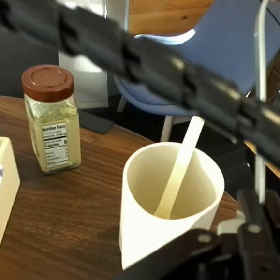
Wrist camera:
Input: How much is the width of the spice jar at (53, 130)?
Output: 4.7 cm
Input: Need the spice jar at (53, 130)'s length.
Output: 11.2 cm
